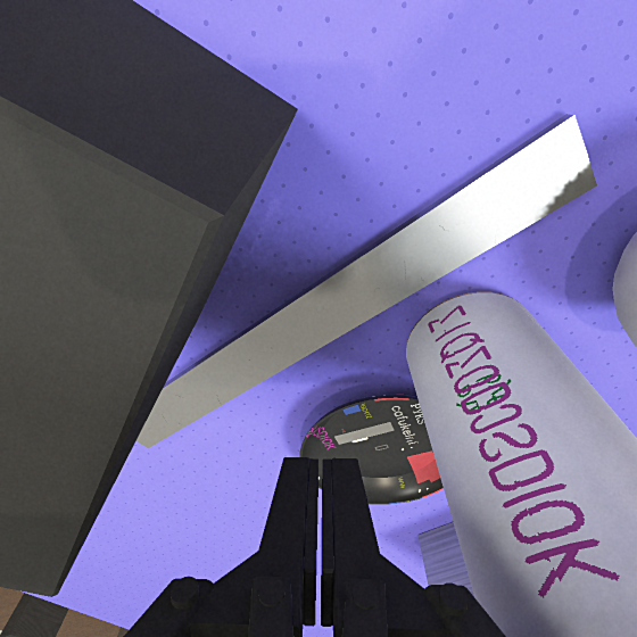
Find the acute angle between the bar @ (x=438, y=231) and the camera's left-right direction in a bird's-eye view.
37°
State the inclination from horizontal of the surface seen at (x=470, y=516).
90°
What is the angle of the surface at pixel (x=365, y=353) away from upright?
90°
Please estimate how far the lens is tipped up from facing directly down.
34°
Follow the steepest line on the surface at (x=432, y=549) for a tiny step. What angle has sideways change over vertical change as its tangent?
0°
